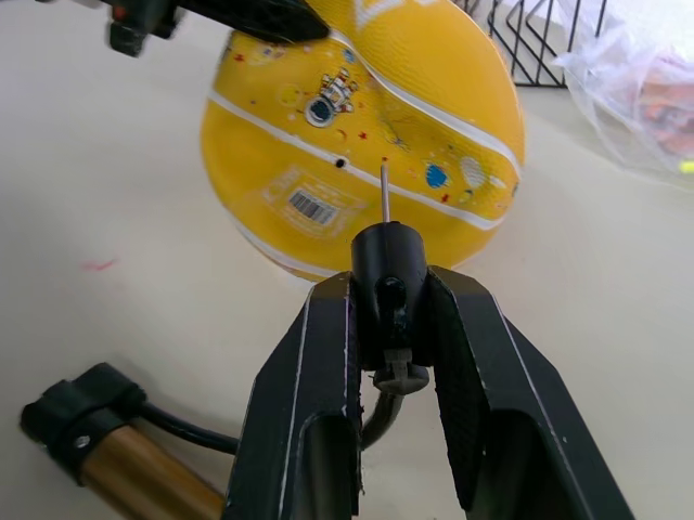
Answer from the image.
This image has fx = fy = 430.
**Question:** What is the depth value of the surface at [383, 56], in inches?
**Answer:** 7.5 inches

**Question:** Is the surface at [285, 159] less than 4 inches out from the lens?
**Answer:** no

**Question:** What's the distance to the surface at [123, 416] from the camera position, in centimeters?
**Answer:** 19.4 centimeters

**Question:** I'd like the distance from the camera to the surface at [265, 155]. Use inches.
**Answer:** 9.0 inches

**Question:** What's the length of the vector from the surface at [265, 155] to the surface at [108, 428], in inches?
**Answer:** 5.9 inches

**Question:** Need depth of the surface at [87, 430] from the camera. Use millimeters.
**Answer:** 179 millimeters

